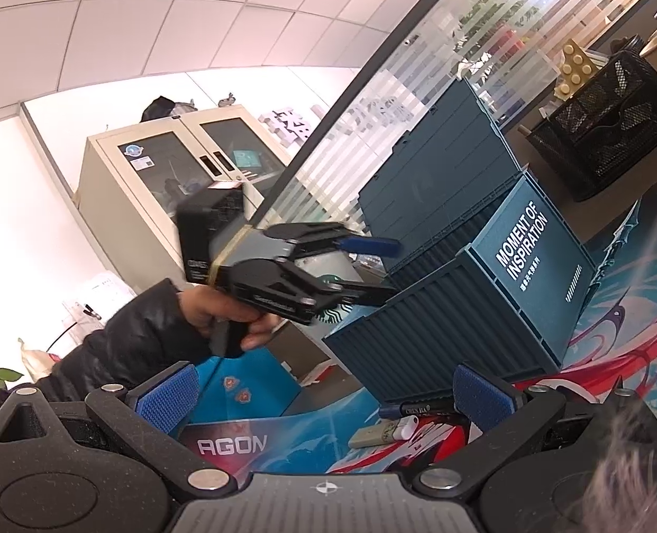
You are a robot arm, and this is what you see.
Operator: Let me know how far beyond the surface at x=640, y=340 the surface at x=367, y=147 sits along the viewing direction.
A) 0.5m
B) 1.1m
Robot: A)
Operator: Which one's nearer, the surface at x=536, y=131 or the surface at x=95, y=268?
A) the surface at x=536, y=131
B) the surface at x=95, y=268
Robot: A)
Operator: What is the depth value of the surface at x=253, y=26?
A) 0.8m
B) 1.4m
C) 4.6m
D) 2.6m
Robot: D)
Operator: I want the one farther from the camera, the surface at x=229, y=160 or the surface at x=338, y=22.
A) the surface at x=229, y=160
B) the surface at x=338, y=22
Robot: B)
Operator: I'm wondering how far the surface at x=229, y=160 is from the surface at x=640, y=340.
A) 1.6m
B) 1.1m
Robot: A)
